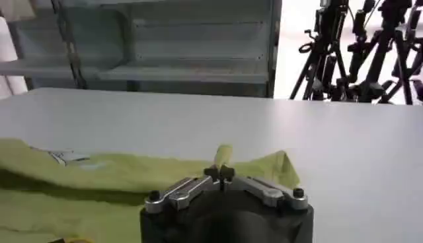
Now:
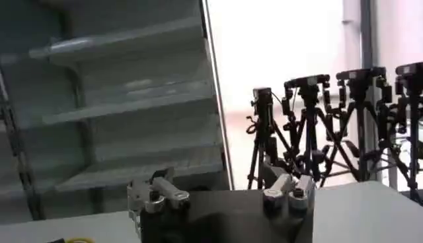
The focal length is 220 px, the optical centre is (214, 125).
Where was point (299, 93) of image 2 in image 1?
[379, 8]
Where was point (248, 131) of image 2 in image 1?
[300, 50]
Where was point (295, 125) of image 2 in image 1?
[362, 47]
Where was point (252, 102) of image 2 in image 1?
[318, 12]
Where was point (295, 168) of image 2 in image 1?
[344, 99]
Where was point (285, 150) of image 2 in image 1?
[339, 76]
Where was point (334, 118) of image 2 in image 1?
[411, 49]
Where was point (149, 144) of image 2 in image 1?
[190, 48]
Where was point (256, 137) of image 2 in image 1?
[311, 55]
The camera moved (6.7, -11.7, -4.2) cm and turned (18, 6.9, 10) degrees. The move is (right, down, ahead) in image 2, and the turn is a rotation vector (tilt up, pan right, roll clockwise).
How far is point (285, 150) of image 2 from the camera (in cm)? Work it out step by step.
Same point in image 1: (339, 76)
Lens distortion: small
Corrected for the turn = (339, 76) rotated by (-18, -6.9, -10) degrees = (299, 130)
Disparity in y = 130 − 150 = -20 px
Pixels from centre = 130 − 125 = 5 px
Depth = (focal length × move down − pixels from centre × move ahead) ÷ disparity = (220 × (-11.7) − 5 × (-4.2)) ÷ (-20) = (-2574 − (-21)) ÷ (-20) = -2553 ÷ (-20) = 127.7 cm
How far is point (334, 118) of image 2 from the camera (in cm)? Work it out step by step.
Same point in image 1: (411, 49)
Lens distortion: small
Corrected for the turn = (411, 49) rotated by (-18, -6.9, -10) degrees = (349, 98)
Disparity in y = 98 − 118 = -20 px
Pixels from centre = 98 − 125 = -27 px
Depth = (focal length × move down − pixels from centre × move ahead) ÷ disparity = (220 × (-11.7) − (-27) × (-4.2)) ÷ (-20) = (-2574 − 113.4) ÷ (-20) = -2687.4 ÷ (-20) = 134.4 cm
